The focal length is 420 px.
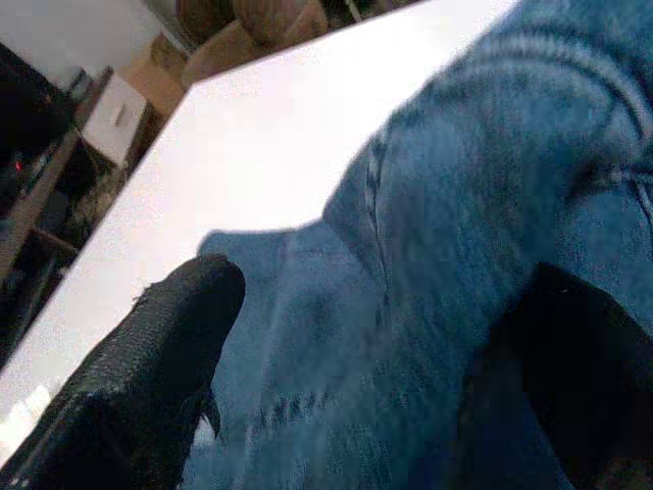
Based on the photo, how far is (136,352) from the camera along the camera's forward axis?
0.06m

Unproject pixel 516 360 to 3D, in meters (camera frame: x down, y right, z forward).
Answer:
(0.021, 0.035, 0.078)

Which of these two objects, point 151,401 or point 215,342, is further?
point 215,342

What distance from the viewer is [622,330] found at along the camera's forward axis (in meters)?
0.07

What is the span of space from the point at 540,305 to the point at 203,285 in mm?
65

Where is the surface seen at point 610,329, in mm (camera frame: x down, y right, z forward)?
(13, 46, 67)

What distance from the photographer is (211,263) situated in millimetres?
95

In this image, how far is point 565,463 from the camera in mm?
70

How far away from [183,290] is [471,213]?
55 millimetres

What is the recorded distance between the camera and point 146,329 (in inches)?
2.64

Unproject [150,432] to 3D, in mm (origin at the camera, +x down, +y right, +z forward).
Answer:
(28, -27, 62)

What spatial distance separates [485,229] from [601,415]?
0.03 metres

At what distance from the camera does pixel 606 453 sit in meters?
0.06

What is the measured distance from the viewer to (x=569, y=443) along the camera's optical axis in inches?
2.78

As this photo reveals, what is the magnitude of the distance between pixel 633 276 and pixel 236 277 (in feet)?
0.33

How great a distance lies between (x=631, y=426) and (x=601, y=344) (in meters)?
0.01

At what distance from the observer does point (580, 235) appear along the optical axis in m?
0.10

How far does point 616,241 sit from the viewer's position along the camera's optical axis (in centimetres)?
10.0

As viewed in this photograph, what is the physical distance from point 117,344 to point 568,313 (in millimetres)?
77

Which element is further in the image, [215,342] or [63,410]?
[215,342]
